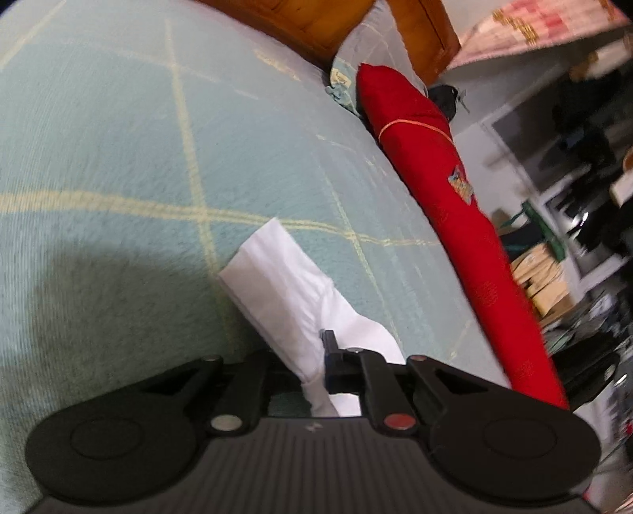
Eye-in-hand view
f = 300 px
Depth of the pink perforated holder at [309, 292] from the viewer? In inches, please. No pink perforated holder visible
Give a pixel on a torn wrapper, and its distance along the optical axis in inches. No torn wrapper in this image
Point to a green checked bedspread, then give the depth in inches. [138, 157], 5.2 inches
